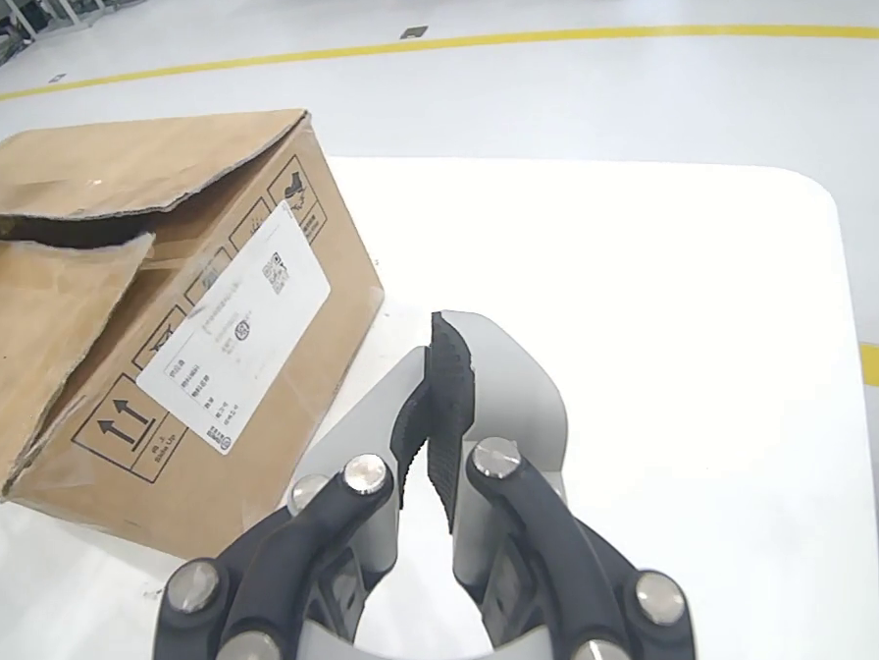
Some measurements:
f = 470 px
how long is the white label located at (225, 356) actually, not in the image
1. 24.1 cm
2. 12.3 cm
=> 2
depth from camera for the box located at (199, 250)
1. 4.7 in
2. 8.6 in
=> 2
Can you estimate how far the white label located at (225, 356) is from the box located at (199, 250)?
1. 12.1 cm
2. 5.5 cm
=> 2
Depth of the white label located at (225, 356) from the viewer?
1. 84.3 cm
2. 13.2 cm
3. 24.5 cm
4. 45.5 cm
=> 3
